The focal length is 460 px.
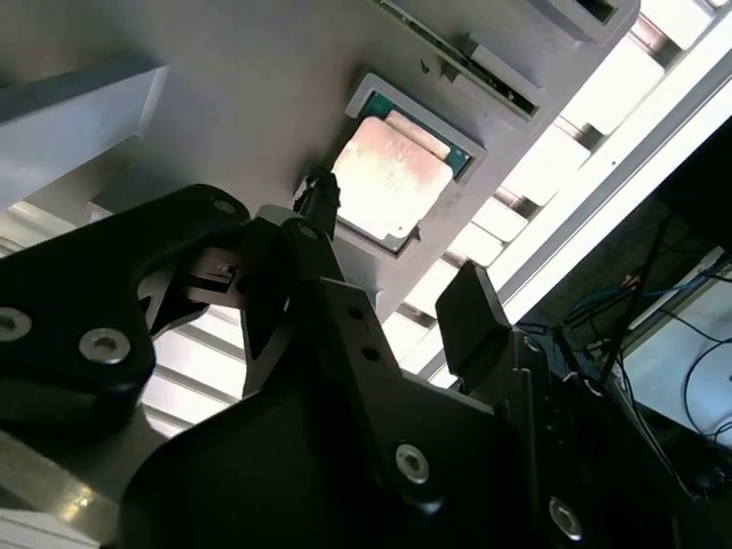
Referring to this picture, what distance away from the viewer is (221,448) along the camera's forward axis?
0.205 feet

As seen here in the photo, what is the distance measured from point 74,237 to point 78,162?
0.09 meters

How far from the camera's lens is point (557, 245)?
8.76 inches

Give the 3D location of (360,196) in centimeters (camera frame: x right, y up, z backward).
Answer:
(-0.2, 3.1, -18.8)

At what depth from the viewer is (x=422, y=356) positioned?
264 mm

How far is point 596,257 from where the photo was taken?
1.18m

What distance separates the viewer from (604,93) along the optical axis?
184 mm

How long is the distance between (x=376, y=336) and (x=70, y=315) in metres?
0.05

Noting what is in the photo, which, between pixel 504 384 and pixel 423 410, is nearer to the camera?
pixel 423 410

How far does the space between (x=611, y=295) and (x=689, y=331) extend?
0.740 feet

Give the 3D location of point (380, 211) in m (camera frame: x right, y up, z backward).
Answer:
(0.007, 0.025, -0.191)

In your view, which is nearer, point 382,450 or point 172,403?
point 382,450

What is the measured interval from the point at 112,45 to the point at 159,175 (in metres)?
0.05

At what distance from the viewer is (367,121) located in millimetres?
172

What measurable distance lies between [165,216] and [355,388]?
56 mm

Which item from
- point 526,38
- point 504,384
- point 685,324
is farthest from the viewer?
point 685,324

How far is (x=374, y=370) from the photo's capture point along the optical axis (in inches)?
3.15

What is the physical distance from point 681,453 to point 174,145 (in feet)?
6.16

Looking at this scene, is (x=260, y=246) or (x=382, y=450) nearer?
(x=382, y=450)

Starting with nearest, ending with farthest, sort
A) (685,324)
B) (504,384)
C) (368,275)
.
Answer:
1. (504,384)
2. (368,275)
3. (685,324)

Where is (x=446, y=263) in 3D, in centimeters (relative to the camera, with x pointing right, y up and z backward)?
(4.1, 0.4, -22.9)

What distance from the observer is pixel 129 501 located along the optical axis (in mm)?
55

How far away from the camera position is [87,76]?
0.14 metres
